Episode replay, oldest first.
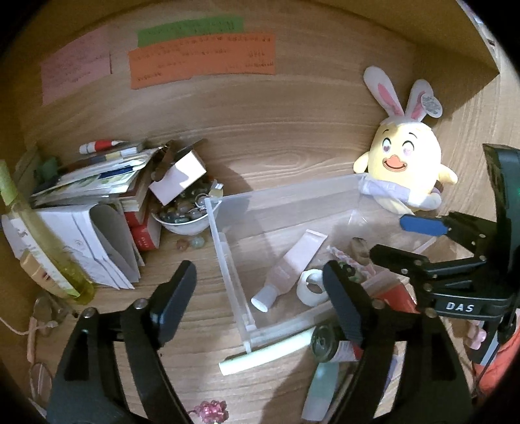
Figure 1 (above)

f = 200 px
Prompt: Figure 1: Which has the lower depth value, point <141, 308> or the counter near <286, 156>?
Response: point <141, 308>

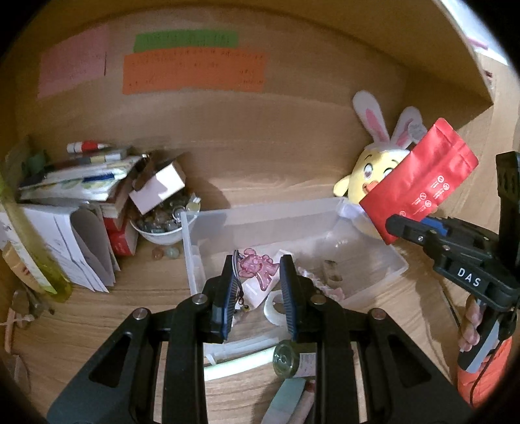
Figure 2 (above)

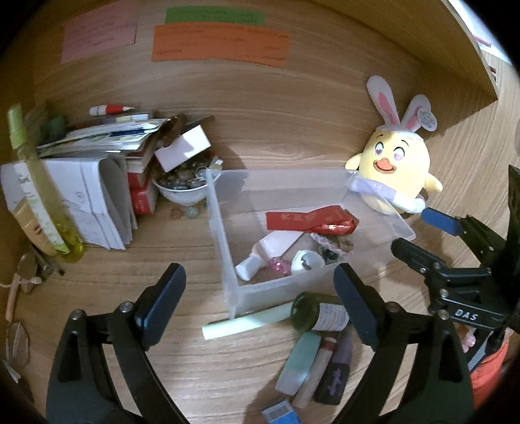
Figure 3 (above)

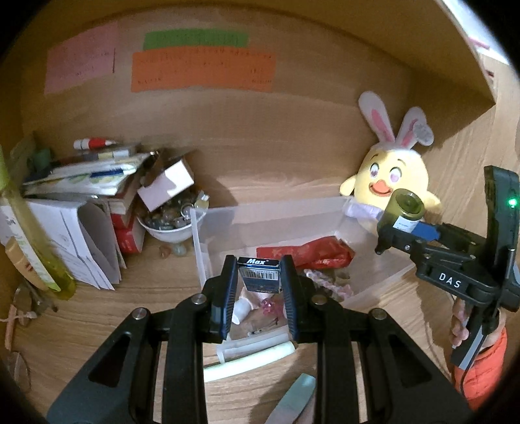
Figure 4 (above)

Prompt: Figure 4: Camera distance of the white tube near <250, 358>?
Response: approx. 15.8 centimeters

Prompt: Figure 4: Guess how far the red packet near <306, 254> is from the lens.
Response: approx. 26.5 centimeters

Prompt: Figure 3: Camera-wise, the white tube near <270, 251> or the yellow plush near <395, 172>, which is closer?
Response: the white tube

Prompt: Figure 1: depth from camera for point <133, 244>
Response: approx. 22.0 centimeters

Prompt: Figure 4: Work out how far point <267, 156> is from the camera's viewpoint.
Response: approx. 33.0 centimeters

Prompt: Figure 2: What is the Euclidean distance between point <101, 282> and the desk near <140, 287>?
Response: approx. 5.5 centimeters

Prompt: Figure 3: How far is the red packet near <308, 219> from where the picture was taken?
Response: approx. 28.5 centimeters

